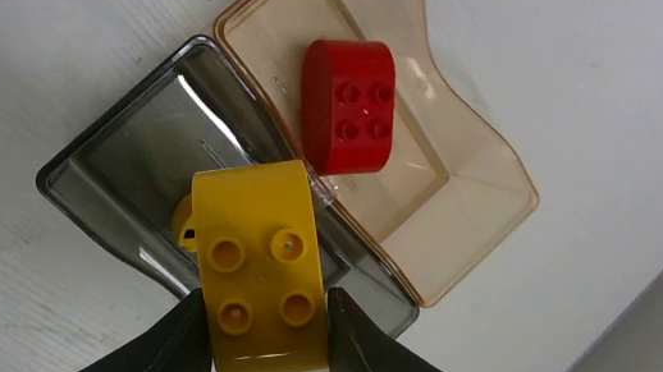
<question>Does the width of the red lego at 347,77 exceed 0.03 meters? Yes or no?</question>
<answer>yes</answer>
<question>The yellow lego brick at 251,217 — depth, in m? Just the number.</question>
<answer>0.134</answer>
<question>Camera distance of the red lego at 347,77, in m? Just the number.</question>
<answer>0.221</answer>
